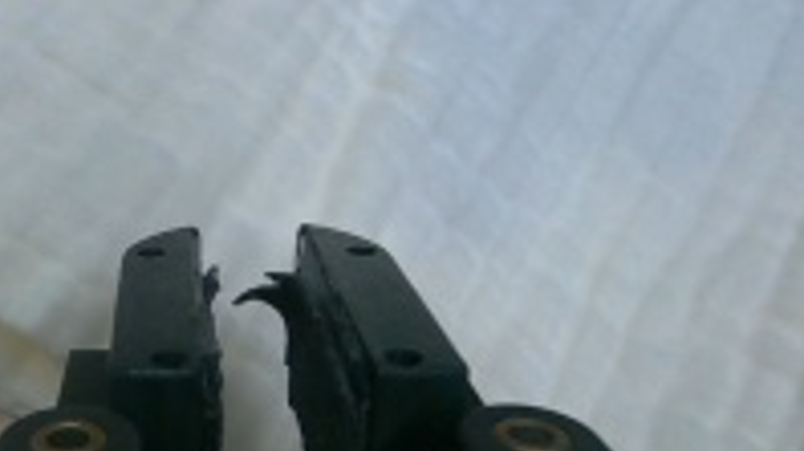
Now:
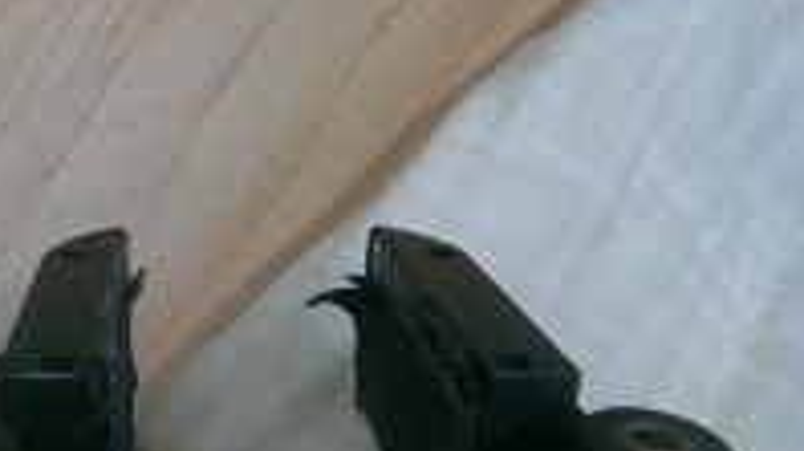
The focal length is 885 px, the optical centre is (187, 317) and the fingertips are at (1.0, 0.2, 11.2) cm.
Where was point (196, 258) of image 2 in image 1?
out of view
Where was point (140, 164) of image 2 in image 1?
out of view
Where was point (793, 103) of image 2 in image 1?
out of view
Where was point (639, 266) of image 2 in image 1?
[255, 11]
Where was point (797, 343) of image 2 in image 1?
[417, 66]
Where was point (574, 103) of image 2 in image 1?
out of view
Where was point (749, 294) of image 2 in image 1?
[373, 31]
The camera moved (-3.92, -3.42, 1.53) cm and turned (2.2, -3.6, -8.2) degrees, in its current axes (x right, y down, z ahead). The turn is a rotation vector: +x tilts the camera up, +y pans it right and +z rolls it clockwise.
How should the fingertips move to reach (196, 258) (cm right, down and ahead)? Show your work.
Match in image 1: out of view, so can't triangulate
Estimated depth ≈ 13.2 cm
Right of the camera = (x - centre x) * depth / focal length = (196 - 187) * 13.2 / 885 = 0.1 cm
Down from the camera = (y - centre y) * depth / focal length = (258 - 317) * 13.2 / 885 = -0.9 cm
Offset = (right, down, depth) - fingertips = (0.1, -0.9, 13.2) - (1.0, 0.2, 11.2) = (-0.9, -1.1, 2.0) cm
If I closed now, would that point be between the fingertips? no
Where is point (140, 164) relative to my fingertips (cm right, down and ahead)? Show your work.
Match in image 1: out of view, so can't triangulate
Estimated depth ≈ 13.6 cm
Right of the camera = (x - centre x) * depth / focal length = (140 - 187) * 13.6 / 885 = -0.7 cm
Down from the camera = (y - centre y) * depth / focal length = (164 - 317) * 13.6 / 885 = -2.4 cm
Offset = (right, down, depth) - fingertips = (-0.7, -2.4, 13.6) - (1.0, 0.2, 11.2) = (-1.7, -2.6, 2.4) cm
If I closed now, would that point be between the fingertips? no
